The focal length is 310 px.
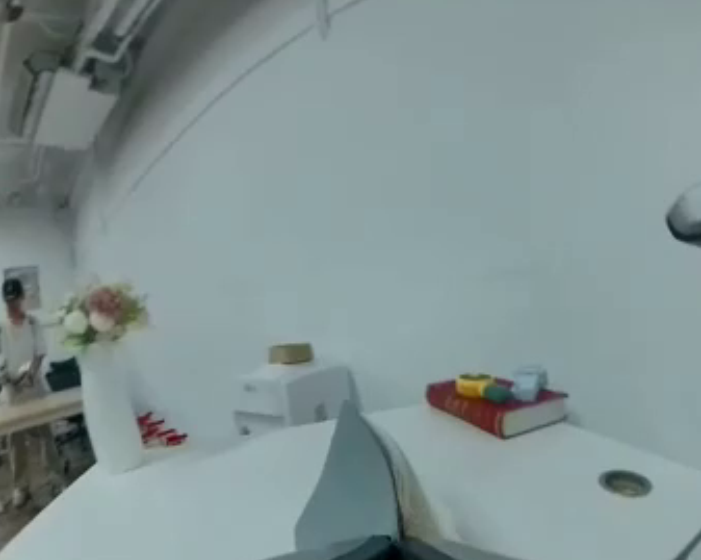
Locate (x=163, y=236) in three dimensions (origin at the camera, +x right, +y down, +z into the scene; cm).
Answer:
(-114.9, -31.5, 192.0)

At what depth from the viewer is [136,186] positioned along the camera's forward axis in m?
2.250

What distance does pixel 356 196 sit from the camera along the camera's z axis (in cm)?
106.1

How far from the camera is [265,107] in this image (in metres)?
1.361

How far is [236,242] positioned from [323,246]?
0.517m

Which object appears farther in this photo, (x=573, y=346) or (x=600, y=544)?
(x=573, y=346)

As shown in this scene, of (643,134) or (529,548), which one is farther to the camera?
(643,134)

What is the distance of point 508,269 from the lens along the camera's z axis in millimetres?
767

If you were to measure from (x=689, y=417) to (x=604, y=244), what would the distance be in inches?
18.85

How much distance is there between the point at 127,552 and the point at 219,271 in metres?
1.374

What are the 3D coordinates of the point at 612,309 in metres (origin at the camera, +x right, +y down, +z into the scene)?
(0.614, 0.031, 0.605)

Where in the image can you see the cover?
(344,481)

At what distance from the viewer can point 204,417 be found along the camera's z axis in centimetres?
166.2

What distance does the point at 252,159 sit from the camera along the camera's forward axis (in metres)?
1.390

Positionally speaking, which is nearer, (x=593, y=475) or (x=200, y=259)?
(x=593, y=475)

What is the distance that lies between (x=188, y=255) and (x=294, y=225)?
0.830 meters

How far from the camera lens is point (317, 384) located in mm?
904

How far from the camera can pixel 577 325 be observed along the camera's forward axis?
651 mm
